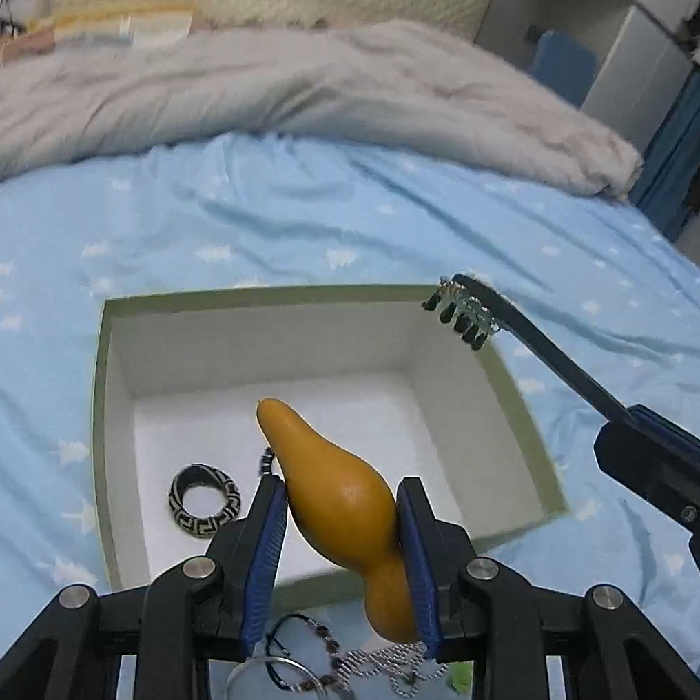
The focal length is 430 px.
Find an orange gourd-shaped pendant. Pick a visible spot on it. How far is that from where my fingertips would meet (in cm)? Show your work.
Where the fingertips would meet: pixel (339, 488), depth ~ 13.1 cm
Orange gourd-shaped pendant: pixel (336, 494), depth ~ 11.0 cm
Ahead = object depth - fingertip depth = 11.0 - 13.1 = -2.1 cm
Right of the fingertips ~ -0.1 cm
Down from the fingertips ~ -0.4 cm
Straight-line distance = sqrt(ahead**2 + right**2 + down**2) = sqrt((-2.1)**2 + (-0.1)**2 + (-0.4)**2) = 2.1 cm
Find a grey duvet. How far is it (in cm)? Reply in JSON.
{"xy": [246, 94], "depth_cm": 52.5}
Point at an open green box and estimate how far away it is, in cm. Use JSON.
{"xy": [102, 397], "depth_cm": 19.6}
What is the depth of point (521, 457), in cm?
25.5
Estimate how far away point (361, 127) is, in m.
0.599
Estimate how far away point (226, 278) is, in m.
0.398
